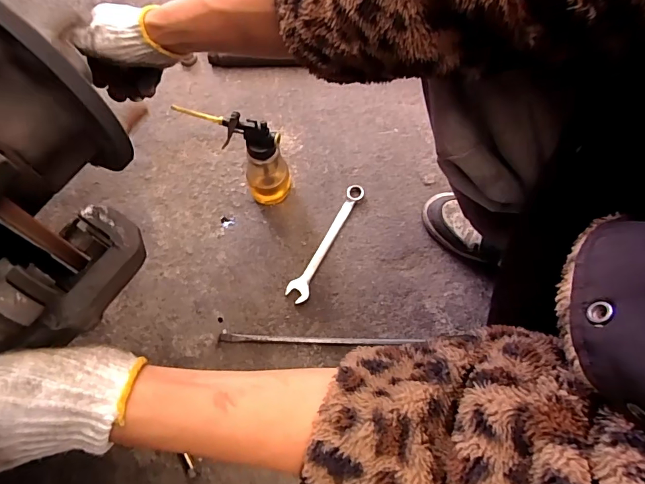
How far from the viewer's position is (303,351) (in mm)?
617

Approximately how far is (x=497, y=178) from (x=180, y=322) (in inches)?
18.79

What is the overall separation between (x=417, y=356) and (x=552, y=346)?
0.085 meters

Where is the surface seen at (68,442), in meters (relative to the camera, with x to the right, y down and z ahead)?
(-0.131, 0.103, 0.210)

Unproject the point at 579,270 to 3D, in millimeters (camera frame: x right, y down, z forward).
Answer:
(129, 15, 218)

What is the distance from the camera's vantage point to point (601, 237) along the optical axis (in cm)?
22.2

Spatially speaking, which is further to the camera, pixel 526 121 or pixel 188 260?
pixel 188 260

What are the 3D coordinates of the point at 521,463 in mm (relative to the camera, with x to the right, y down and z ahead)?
(94, 105, 202)

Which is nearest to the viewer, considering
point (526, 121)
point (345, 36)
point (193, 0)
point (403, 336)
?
point (345, 36)

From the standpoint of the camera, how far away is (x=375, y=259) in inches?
26.40

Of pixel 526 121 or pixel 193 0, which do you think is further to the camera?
pixel 193 0

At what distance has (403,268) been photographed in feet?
2.195

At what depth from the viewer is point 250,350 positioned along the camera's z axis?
2.001 ft

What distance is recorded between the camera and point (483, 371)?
236mm

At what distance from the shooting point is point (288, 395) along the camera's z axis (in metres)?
0.253

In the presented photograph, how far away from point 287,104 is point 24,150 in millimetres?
532

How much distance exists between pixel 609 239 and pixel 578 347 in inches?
2.29

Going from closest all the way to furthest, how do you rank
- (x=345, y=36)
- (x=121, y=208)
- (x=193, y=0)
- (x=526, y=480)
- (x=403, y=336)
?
(x=526, y=480)
(x=345, y=36)
(x=193, y=0)
(x=403, y=336)
(x=121, y=208)

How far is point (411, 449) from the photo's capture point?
0.756ft

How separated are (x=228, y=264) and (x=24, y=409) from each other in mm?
468

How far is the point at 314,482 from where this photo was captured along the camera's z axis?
0.236 metres

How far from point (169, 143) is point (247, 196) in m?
0.174

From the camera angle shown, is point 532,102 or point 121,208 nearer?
point 532,102
